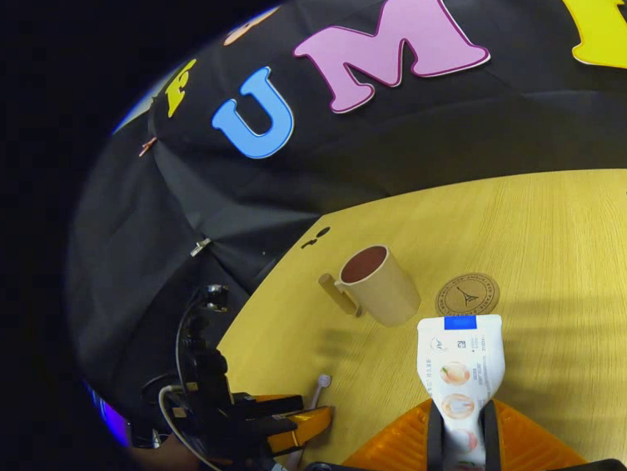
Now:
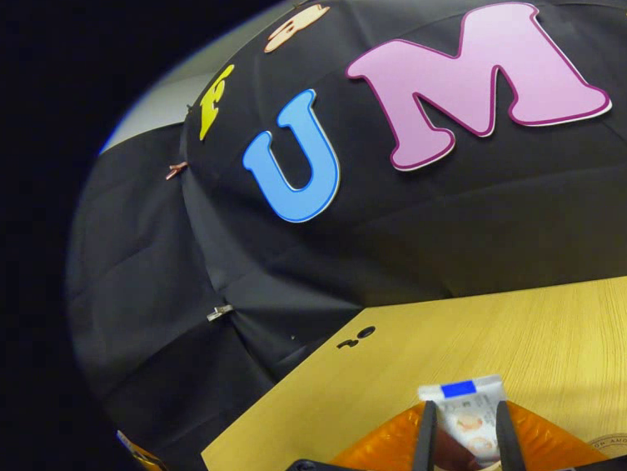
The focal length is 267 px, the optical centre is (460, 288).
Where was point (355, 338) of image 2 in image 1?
[315, 237]
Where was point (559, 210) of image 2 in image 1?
[454, 130]
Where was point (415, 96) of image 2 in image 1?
[345, 64]
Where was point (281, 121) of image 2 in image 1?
[243, 91]
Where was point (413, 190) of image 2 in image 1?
[348, 124]
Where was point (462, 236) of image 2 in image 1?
[386, 152]
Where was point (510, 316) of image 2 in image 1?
[423, 207]
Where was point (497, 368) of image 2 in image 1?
[406, 239]
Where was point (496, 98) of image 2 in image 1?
[402, 61]
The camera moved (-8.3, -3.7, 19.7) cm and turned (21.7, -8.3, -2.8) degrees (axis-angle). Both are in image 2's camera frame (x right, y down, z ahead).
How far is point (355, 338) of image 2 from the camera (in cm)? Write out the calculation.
Match in image 1: (315, 237)
Lens distortion: too large to triangulate
Estimated depth ≈ 62.6 cm
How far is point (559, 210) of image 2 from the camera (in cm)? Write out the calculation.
Match in image 1: (454, 130)
Lens distortion: too large to triangulate
Estimated depth ≈ 40.5 cm
